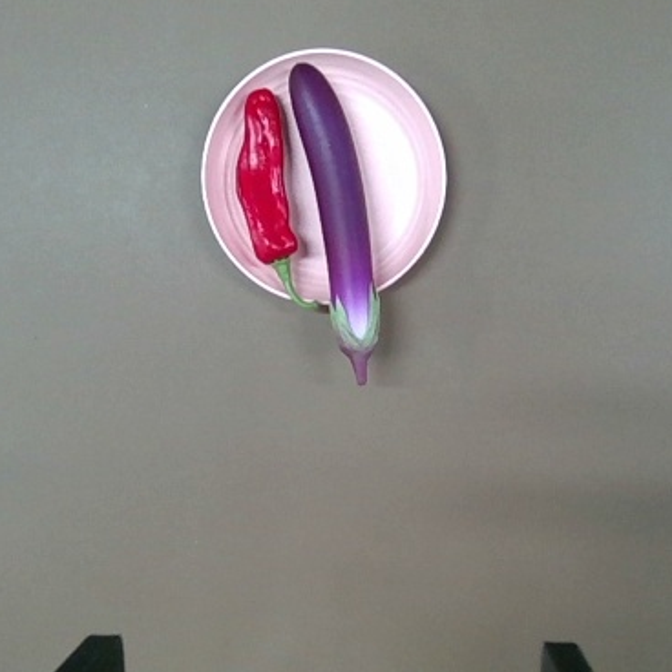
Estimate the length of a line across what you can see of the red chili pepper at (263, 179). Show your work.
Physical size ≈ 14.9 cm
Opposite edges: (248, 95), (283, 283)
Size in the image = √((283 − 248)² + (283 − 95)²) = 191 px
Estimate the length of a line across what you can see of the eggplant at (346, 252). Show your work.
Physical size ≈ 23.0 cm
Opposite edges: (313, 66), (367, 364)
Size in the image = √((367 − 313)² + (364 − 66)²) = 303 px
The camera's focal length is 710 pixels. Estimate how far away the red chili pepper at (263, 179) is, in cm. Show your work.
Distance = focal length × physical size / size in the image = 710 × 14.9 / 191 = 55.4 cm
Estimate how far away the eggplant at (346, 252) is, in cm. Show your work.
Distance = focal length × physical size / size in the image = 710 × 23.0 / 303 = 53.9 cm
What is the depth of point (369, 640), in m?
0.679
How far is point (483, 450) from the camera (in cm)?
63.5
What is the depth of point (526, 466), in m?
0.637
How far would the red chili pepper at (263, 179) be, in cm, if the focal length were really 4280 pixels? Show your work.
Distance = focal length × physical size / size in the image = 4280 × 14.9 / 191 = 333.9 cm
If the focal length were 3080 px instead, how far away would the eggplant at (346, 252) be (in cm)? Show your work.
Distance = focal length × physical size / size in the image = 3080 × 23.0 / 303 = 233.8 cm
